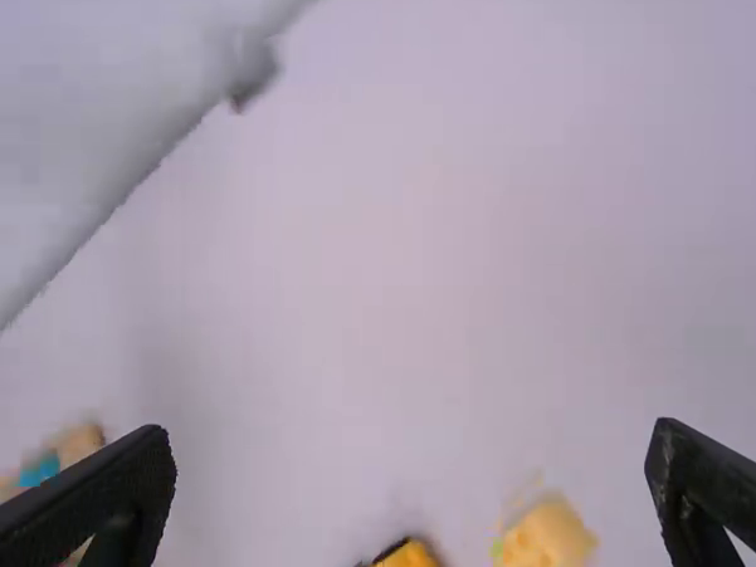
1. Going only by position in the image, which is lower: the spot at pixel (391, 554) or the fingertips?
the spot at pixel (391, 554)
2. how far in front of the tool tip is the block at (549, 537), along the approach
approx. 0.111 m
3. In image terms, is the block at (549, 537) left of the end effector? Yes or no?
no
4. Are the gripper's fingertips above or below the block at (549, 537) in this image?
above
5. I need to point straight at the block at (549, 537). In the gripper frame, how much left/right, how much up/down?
right by 0.080 m, down by 0.181 m
